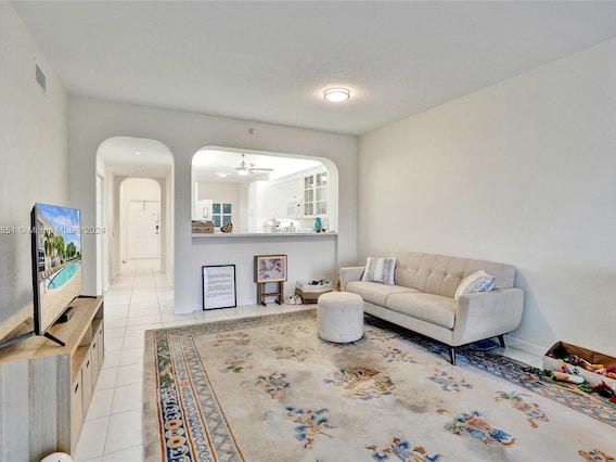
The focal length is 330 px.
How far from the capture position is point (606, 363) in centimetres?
254

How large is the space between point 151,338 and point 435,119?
4.08m

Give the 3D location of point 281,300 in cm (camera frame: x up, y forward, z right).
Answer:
(-103, 491, -38)

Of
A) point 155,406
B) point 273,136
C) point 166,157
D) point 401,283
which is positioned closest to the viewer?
point 155,406

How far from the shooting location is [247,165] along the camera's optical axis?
25.8 ft

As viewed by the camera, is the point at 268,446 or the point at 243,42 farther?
the point at 243,42

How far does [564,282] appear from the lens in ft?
9.40

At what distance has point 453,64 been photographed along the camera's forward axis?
297 cm

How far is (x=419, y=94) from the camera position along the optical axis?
3.69m

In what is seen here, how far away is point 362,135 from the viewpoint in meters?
5.43

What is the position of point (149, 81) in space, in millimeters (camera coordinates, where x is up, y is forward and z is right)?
(1500, 3388, -1595)

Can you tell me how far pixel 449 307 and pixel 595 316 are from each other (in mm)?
1101

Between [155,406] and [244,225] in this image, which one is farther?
[244,225]

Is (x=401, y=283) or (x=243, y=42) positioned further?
(x=401, y=283)

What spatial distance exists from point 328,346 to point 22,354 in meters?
2.33

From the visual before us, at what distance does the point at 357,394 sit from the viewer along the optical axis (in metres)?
2.37

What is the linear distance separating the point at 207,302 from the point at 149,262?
651 centimetres

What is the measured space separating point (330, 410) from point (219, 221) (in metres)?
10.0

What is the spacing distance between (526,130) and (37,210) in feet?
12.6

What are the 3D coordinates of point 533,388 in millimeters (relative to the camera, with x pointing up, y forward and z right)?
(-1167, 2440, 1666)

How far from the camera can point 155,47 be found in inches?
107

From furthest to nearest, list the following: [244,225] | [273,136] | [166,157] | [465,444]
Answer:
[244,225], [166,157], [273,136], [465,444]

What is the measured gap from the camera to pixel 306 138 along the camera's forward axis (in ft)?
16.8
